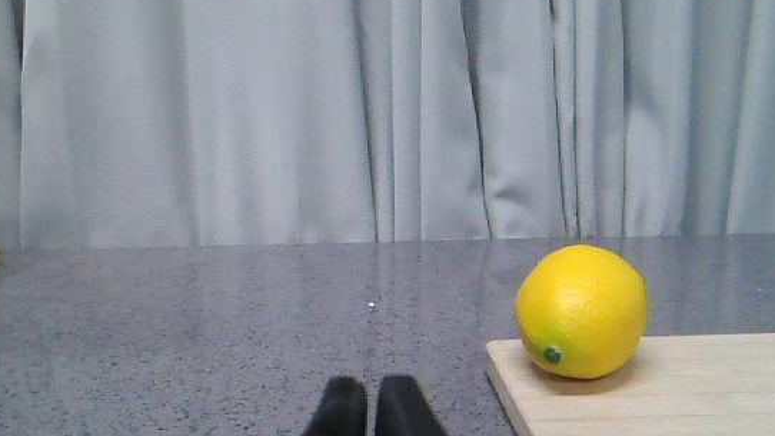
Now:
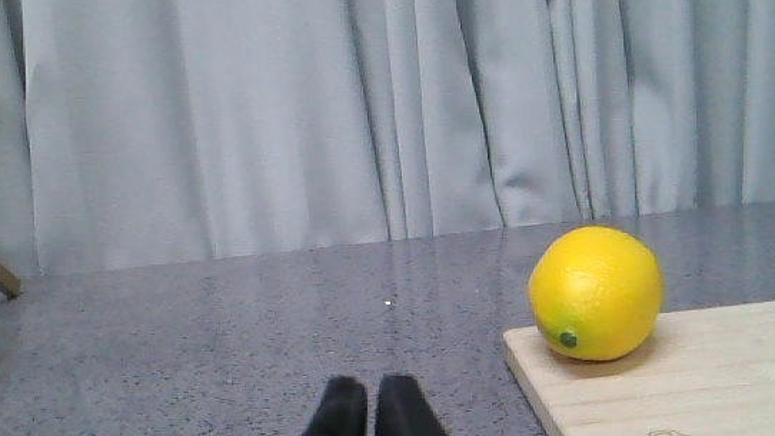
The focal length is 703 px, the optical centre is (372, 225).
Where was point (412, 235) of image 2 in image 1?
[400, 238]
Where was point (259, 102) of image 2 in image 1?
[257, 92]
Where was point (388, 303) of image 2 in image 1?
[371, 305]
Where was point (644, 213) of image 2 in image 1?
[629, 236]
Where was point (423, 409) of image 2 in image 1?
on the gripper
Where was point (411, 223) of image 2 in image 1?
[399, 226]
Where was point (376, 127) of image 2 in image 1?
[373, 128]
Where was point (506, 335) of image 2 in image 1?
[489, 346]
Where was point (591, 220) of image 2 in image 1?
[577, 238]
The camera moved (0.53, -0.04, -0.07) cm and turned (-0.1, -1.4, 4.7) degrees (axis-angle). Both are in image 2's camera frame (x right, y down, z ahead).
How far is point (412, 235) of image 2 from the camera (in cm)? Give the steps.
Same point in image 1: (400, 238)
Lens distortion: small
Without the rotation = (400, 238) rotated by (0.1, 1.4, -4.7) degrees = (418, 234)
Shift in x = 418 - 412 = 6 px, too small to triangulate
Depth ≈ 75.4 cm
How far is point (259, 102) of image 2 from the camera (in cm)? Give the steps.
Same point in image 1: (257, 92)
Lens distortion: small
Without the rotation = (257, 92) rotated by (0.1, 1.4, -4.7) degrees = (264, 100)
Shift in x = 264 - 259 = 5 px, too small to triangulate
Depth ≈ 73.3 cm
